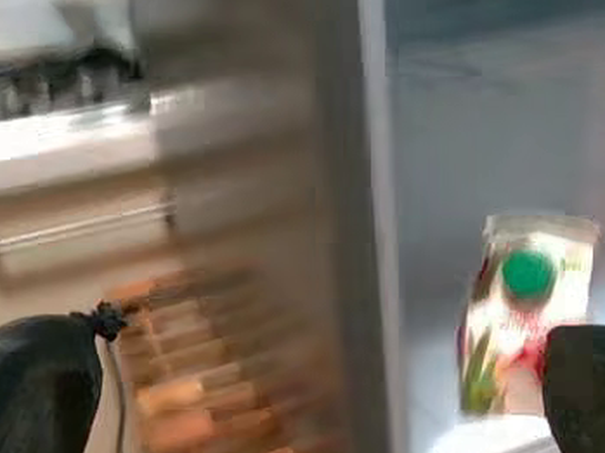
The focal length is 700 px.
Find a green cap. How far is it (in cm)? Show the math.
Position in the image: (527, 269)
Edge pixels: (501, 275), (553, 275)
Size in pixels = 553 - 501 = 52 px
Real size: about 2.8 cm
Distance from the camera = focal length * real size / size in pixels = 700 * 2.8 / 52 = 37.7 cm
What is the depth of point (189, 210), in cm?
59.5
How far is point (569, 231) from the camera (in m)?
0.386
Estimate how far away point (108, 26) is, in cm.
95.0
